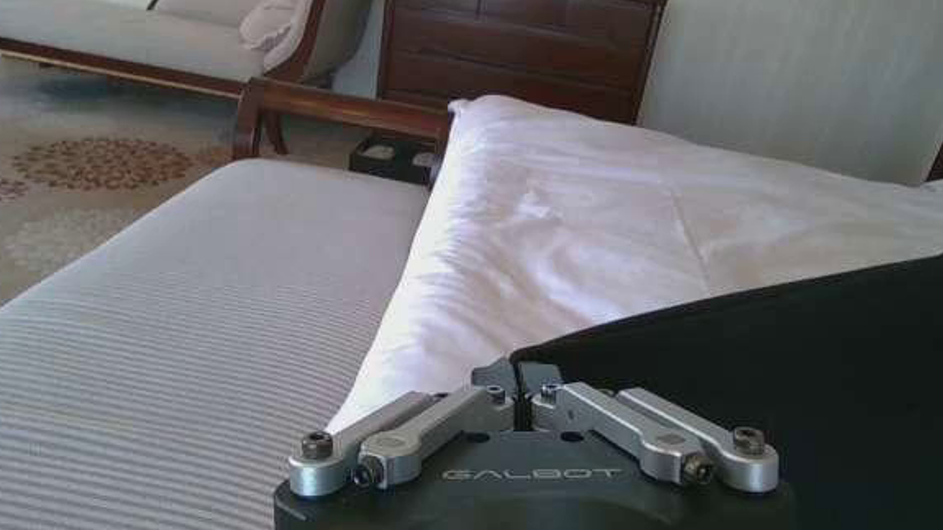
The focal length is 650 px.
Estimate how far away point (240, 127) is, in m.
1.416
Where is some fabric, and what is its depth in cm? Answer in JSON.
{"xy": [133, 404], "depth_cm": 66.6}
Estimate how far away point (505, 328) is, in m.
0.581
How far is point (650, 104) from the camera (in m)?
3.297
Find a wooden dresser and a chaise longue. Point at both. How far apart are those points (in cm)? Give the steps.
Wooden dresser: pixel (476, 27), depth ~ 277.0 cm
Chaise longue: pixel (181, 43), depth ~ 267.6 cm
Difference across the image ~ 123.2 cm
Depth difference = 277.0 - 267.6 = 9.4 cm
Distance = sqrt(difference across the image**2 + depth difference**2) = sqrt(123.2**2 + 9.4**2) = 123.6 cm
